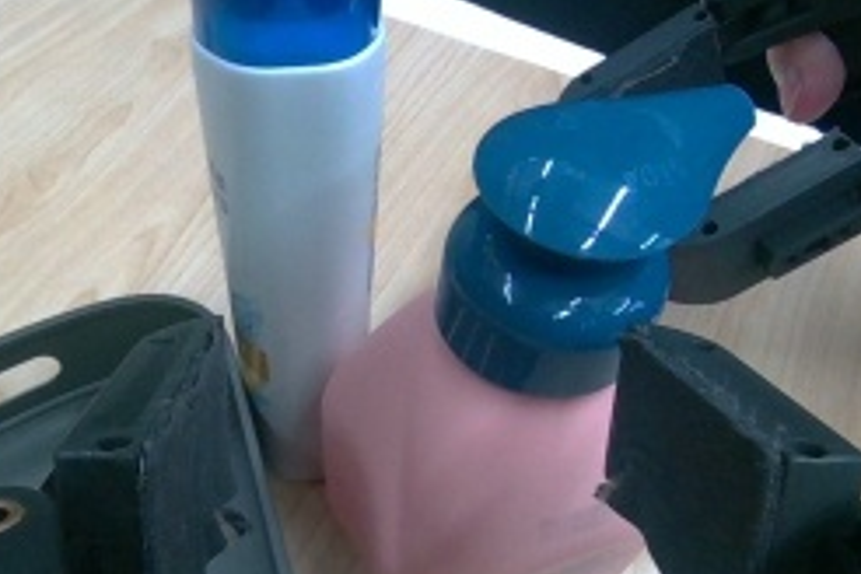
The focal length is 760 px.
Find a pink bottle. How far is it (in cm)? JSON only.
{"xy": [470, 397], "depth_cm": 13.7}
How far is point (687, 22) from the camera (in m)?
0.173
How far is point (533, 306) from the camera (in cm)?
11.8
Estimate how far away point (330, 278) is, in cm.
16.4
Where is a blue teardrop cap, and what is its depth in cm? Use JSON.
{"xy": [596, 169], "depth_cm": 11.0}
